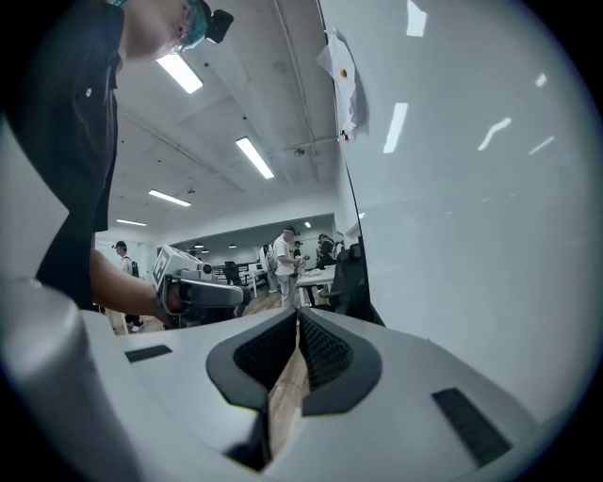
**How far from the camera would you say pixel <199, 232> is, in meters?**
Approx. 4.538 meters.

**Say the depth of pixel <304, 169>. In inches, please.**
Approx. 135.9 inches.

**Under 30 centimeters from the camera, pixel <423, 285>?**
Yes.

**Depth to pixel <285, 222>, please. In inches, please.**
Approx. 178.0 inches.

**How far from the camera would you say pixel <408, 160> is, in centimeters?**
Approx. 16.4 centimeters.

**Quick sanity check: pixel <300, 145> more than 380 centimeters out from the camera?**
No.

